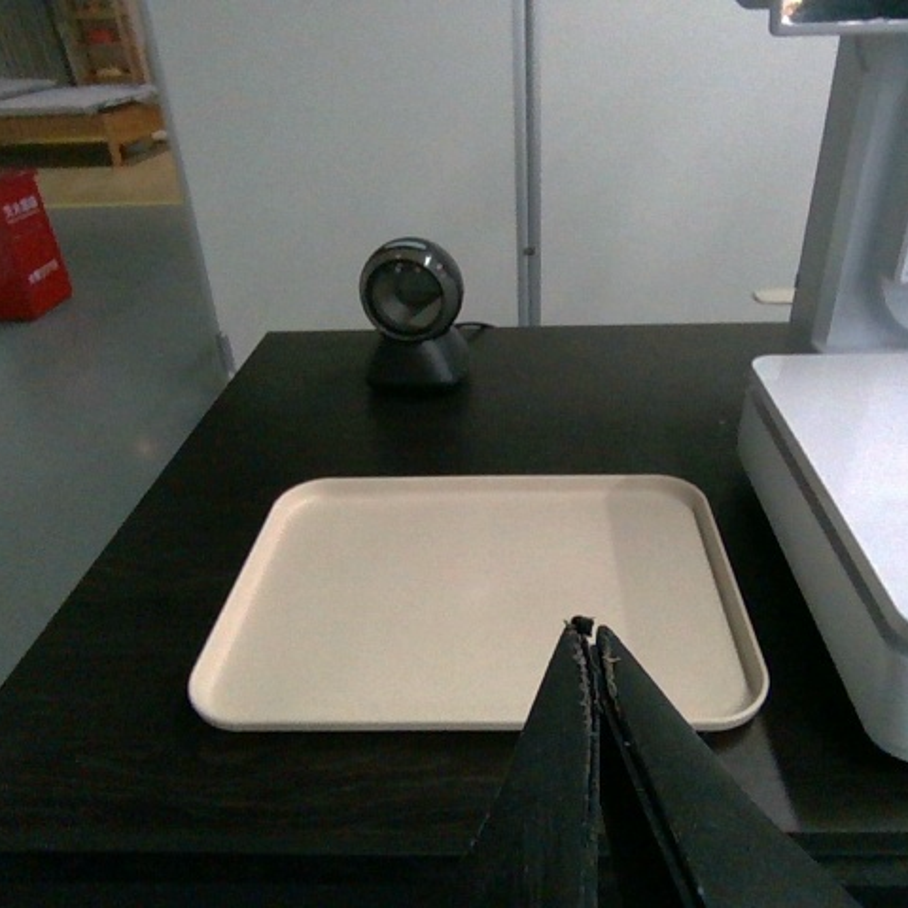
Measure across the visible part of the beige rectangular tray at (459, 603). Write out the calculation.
Actual size ≈ 30.2 cm
Edge pixels: (227, 603), (740, 603)
Size in the image = 740 - 227 = 513 px
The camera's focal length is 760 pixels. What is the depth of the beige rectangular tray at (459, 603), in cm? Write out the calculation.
Distance from the camera = focal length · actual size / size in the image = 760 · 30.2 / 513 = 44.7 cm
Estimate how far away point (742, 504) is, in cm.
53.8
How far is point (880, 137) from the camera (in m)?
0.539
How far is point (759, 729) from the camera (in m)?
0.374
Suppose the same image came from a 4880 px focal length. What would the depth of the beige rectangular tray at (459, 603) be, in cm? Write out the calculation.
Distance from the camera = focal length · actual size / size in the image = 4880 · 30.2 / 513 = 287.3 cm
